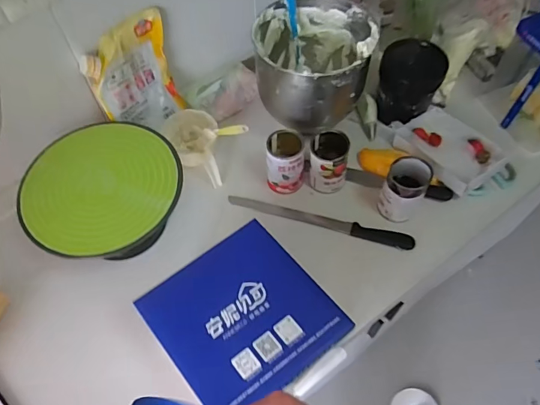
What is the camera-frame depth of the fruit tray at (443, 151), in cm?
86.8
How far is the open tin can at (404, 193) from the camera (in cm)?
79.4
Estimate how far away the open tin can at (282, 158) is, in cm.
84.1
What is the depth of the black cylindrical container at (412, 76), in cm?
87.0
